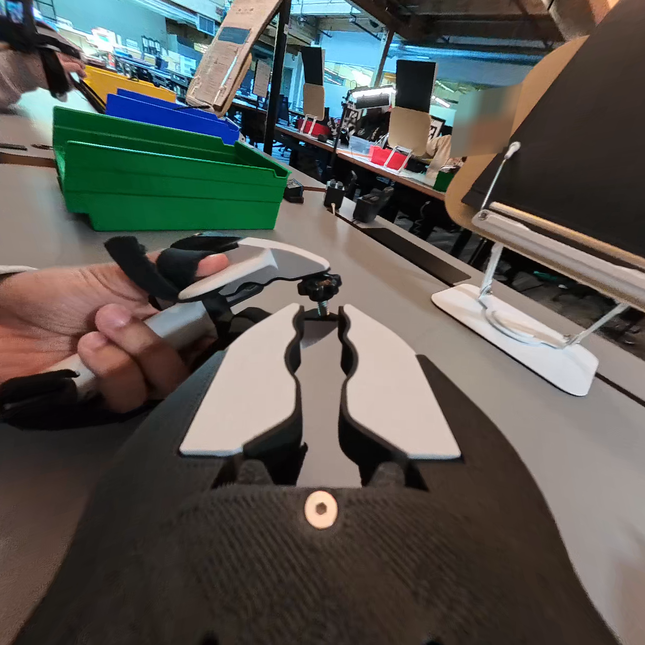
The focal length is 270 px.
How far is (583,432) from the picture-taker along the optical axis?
282 millimetres

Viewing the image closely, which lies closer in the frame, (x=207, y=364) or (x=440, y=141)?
(x=207, y=364)

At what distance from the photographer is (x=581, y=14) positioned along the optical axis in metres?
3.38

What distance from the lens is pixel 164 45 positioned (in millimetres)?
4594

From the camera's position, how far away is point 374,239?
2.037 ft

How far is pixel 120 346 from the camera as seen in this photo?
0.13 m

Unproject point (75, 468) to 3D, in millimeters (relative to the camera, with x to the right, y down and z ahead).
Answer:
(-140, 83, 153)

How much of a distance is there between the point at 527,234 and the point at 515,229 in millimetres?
13

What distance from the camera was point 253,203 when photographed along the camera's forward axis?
0.44 metres

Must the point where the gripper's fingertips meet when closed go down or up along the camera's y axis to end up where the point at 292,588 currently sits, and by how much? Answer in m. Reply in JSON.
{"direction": "down", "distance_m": 0.048}

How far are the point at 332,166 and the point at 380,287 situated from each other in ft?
7.04

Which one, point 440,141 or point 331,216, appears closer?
point 331,216

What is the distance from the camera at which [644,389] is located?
38.6 cm

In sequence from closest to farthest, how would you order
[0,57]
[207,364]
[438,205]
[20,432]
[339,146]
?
[207,364]
[20,432]
[0,57]
[438,205]
[339,146]

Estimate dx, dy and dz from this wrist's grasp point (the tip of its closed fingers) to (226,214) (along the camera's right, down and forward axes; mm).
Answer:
(-152, -164, 283)

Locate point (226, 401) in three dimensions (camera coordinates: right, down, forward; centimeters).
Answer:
(-2.7, 2.2, 7.6)

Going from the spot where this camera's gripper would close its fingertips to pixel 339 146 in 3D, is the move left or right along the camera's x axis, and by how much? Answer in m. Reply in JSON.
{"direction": "right", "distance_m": 0.158}

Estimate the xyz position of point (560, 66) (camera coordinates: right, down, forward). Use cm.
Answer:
(28.2, -30.2, 32.0)

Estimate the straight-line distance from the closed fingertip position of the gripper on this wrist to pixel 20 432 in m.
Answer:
0.19

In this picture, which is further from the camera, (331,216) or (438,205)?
(438,205)

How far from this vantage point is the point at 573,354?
0.41 m

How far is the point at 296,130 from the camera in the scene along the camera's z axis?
260.7 cm

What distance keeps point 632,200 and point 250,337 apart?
39.3 centimetres

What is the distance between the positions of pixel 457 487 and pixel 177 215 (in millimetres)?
448

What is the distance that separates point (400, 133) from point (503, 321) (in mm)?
1967

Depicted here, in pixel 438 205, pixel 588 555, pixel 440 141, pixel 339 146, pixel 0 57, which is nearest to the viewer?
pixel 588 555

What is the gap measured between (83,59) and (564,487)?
1.16 m
